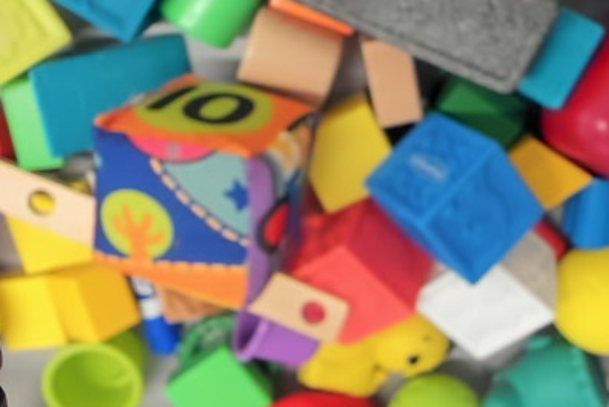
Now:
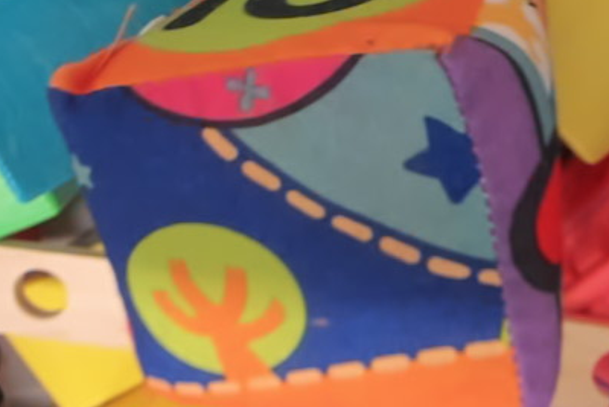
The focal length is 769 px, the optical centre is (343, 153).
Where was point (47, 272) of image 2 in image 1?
[49, 193]
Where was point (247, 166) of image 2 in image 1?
[164, 177]
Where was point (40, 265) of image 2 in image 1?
[46, 189]
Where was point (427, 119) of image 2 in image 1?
[234, 179]
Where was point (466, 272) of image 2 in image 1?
[236, 238]
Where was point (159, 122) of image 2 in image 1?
[135, 151]
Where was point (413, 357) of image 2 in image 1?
[209, 265]
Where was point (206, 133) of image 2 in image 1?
[151, 160]
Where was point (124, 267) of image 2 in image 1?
[101, 202]
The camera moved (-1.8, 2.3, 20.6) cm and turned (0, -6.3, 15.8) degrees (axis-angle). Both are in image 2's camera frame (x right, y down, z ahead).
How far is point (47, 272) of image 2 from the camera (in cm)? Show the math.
Same point in image 1: (49, 193)
Lens distortion: small
Without the rotation = (49, 193) rotated by (0, 6.3, -15.8) degrees = (162, 256)
Disparity in x = 162 − 47 = 115 px
Pixels from centre = 162 − 343 = -181 px
Depth = (focal length × move right − pixels from centre × move ahead) / disparity = (769 × (-1.8) − (-181) × 20.6) / 115 = (-1384.2 − (-3728.6)) / 115 = 2344.4 / 115 = 20.4 cm
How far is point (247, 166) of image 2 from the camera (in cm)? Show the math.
Same point in image 1: (164, 177)
Lens distortion: small
Without the rotation = (164, 177) rotated by (0, 6.3, -15.8) degrees = (263, 212)
Disparity in y = 212 − 166 = 46 px
Pixels from centre = 212 − 153 = 59 px
Depth = (focal length × move down − pixels from centre × move ahead) / disparity = (769 × 2.3 − 59 × 20.6) / 46 = (1768.7 − 1215.4) / 46 = 553.3 / 46 = 12.0 cm
